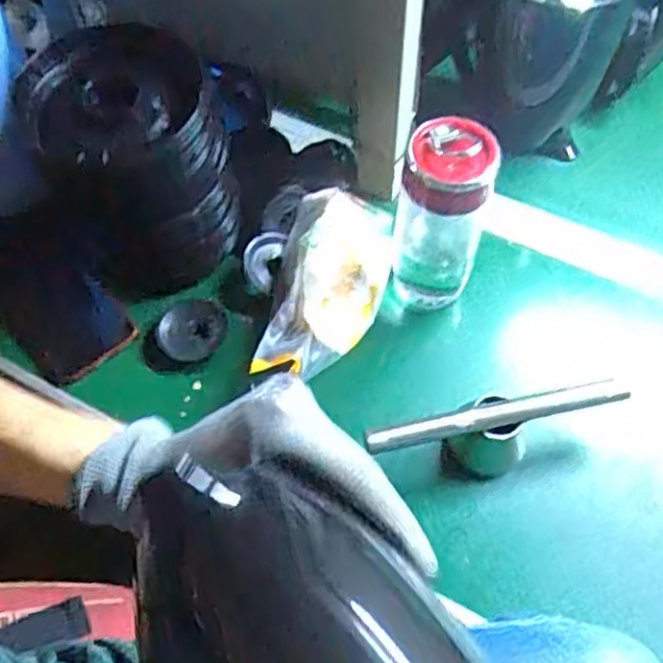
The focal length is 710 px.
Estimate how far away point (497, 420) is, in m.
0.514
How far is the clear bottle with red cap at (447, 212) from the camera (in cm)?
57.8
